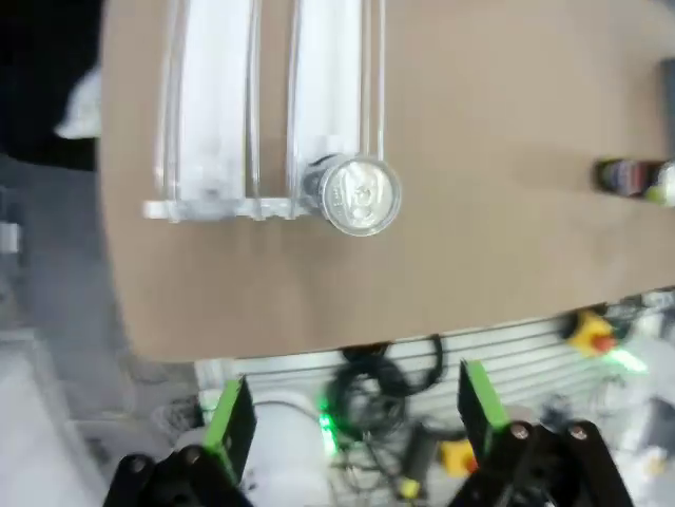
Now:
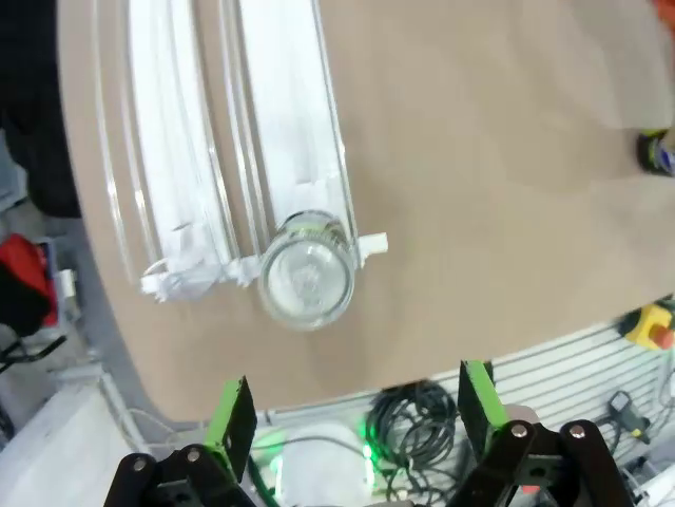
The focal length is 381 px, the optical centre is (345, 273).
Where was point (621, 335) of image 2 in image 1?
[560, 340]
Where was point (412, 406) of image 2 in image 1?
[371, 380]
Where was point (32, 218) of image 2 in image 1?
out of view
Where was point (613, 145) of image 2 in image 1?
[581, 160]
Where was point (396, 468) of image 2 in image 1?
[351, 442]
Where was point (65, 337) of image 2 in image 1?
[4, 296]
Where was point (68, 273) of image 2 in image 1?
[15, 227]
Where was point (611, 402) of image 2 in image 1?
[550, 406]
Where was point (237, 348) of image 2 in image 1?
[232, 286]
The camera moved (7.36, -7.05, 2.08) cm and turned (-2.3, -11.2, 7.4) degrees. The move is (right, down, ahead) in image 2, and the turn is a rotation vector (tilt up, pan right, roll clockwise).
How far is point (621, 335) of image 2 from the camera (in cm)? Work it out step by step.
In image 1: (560, 340)
Lens distortion: too large to triangulate
Estimated depth ≈ 57.2 cm
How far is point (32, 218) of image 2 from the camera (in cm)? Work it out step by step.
In image 1: out of view, so can't triangulate
Estimated depth ≈ 120.1 cm
